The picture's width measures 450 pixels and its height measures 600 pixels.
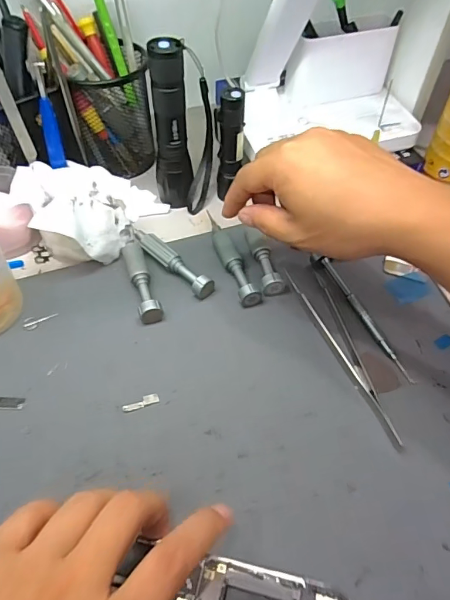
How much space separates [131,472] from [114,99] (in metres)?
0.33

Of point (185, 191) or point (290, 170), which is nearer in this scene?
point (290, 170)

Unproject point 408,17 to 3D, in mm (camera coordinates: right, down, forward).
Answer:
(170, -262, 420)

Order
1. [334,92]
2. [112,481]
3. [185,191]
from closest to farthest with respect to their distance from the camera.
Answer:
1. [112,481]
2. [185,191]
3. [334,92]

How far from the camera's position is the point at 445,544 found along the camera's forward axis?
0.786 feet

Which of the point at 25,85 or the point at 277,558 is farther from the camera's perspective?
the point at 25,85

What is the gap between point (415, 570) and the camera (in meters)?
0.23

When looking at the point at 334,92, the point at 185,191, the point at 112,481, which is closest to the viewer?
the point at 112,481

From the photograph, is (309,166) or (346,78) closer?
(309,166)

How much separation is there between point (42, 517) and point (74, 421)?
3.37 inches

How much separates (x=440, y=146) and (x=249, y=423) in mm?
317

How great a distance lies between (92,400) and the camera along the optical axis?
0.29 meters

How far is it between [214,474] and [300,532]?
0.190 feet

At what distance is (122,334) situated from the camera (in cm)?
32.3

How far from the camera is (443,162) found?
16.38 inches

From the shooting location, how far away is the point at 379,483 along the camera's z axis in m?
0.26

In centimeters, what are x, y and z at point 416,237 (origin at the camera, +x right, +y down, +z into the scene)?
(9.7, -3.2, 22.4)

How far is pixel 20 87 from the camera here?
347 mm

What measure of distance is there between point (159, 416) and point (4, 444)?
0.304ft

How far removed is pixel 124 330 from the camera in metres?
0.33

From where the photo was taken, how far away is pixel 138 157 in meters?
0.45

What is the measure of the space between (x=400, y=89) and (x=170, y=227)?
0.889 feet

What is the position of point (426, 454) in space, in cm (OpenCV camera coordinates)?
(12.5, 9.6, 27.1)
